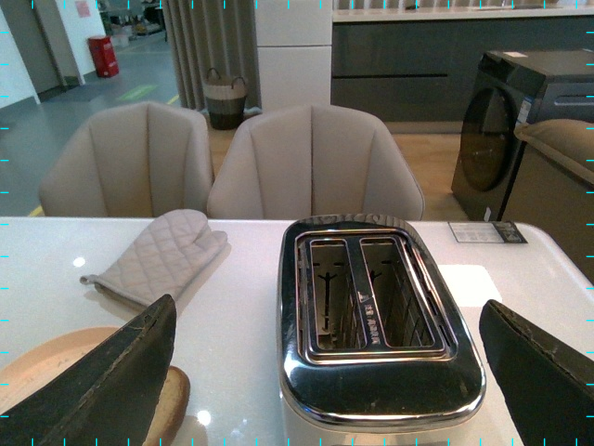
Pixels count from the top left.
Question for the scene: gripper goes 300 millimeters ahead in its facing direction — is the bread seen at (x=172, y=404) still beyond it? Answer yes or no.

No

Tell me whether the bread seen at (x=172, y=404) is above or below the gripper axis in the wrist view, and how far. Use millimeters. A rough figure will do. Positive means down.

274

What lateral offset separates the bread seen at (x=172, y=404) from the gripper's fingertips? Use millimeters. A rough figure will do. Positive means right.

-136

